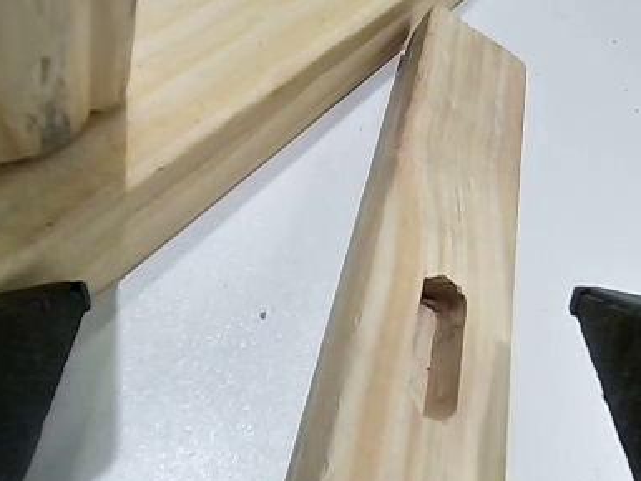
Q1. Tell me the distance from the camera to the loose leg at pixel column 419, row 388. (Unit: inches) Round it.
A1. 4 inches

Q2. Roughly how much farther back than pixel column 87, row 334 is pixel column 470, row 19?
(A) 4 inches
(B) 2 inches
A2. A

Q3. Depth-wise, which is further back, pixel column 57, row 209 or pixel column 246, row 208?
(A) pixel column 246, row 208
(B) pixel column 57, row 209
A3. A

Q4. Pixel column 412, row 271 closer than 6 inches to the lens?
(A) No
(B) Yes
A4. B

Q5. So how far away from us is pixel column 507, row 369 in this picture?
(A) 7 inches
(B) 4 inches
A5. B

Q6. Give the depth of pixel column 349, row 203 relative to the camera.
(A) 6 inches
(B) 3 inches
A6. A

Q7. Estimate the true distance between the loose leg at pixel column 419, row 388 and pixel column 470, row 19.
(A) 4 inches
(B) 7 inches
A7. B

